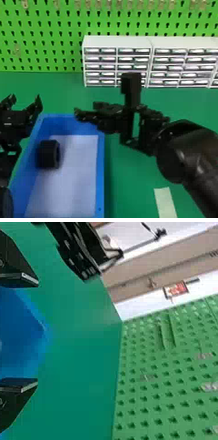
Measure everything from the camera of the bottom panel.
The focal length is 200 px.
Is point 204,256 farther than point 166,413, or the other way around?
point 204,256

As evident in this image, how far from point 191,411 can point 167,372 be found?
0.640 ft

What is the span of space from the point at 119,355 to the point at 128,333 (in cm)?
16.4

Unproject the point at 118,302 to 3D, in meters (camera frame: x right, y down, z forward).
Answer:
(0.087, -0.253, 1.743)

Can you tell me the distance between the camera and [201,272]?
1.537 metres

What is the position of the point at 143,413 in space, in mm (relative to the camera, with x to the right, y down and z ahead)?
(129, 306, 709)

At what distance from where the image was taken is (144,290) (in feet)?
5.602

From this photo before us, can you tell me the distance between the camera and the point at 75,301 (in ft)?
2.732

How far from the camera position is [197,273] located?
5.082 ft

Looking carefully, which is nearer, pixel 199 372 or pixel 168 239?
pixel 199 372

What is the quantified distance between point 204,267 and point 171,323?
855 mm

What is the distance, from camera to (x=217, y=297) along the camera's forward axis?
1.023 meters

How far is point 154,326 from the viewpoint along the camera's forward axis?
1064 millimetres

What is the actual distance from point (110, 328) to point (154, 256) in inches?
59.56

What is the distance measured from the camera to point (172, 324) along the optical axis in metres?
1.017

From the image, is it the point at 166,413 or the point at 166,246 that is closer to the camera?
the point at 166,413

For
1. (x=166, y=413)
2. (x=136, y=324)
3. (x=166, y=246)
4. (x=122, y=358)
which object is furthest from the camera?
(x=166, y=246)

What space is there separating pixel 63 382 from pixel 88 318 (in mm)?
357

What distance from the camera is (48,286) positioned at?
0.701 meters

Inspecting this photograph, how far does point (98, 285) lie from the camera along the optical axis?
1135 millimetres

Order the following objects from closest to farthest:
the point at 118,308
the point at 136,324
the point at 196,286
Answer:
the point at 136,324
the point at 196,286
the point at 118,308

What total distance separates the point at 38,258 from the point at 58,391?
45.9cm

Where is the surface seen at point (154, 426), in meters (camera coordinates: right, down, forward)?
(0.154, 0.330, 0.659)
